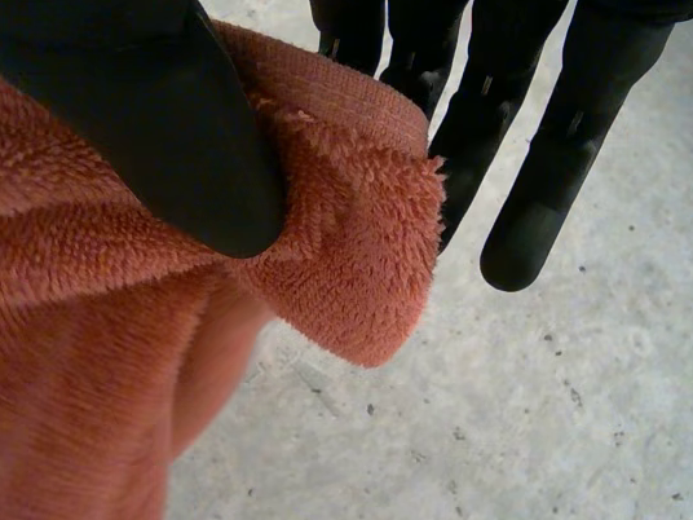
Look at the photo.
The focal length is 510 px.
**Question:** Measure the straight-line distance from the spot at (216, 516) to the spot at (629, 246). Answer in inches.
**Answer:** 26.5 in

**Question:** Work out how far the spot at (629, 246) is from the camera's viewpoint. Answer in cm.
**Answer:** I'd say 75.9 cm.

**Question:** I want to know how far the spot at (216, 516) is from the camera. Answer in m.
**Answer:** It's roughly 0.485 m from the lens.

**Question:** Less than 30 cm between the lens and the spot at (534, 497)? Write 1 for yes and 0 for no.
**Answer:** 0

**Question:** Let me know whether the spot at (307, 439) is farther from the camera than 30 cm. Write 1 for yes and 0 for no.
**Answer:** 1

